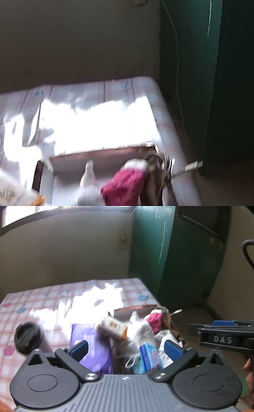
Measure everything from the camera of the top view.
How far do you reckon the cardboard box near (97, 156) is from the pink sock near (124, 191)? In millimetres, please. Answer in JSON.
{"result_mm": 103}

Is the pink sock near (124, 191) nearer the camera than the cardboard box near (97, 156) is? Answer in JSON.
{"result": true}

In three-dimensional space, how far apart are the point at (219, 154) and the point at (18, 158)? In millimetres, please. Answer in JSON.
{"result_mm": 702}

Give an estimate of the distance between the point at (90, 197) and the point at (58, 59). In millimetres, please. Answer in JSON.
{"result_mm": 1032}

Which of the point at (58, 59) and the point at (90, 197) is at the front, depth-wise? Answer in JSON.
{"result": "point at (90, 197)"}

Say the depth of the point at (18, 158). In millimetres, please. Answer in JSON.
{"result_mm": 463}

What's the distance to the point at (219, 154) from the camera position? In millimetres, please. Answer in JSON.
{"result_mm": 916}

